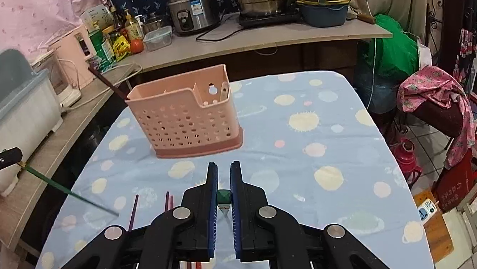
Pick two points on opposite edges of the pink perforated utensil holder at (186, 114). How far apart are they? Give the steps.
True size ≈ 15.9 cm
Edges: (174, 75), (194, 156)
Size in pixels = √((194 − 174)² + (156 − 75)²) = 83 px
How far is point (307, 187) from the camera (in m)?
0.307
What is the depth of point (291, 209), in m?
0.284
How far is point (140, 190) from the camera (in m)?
0.386
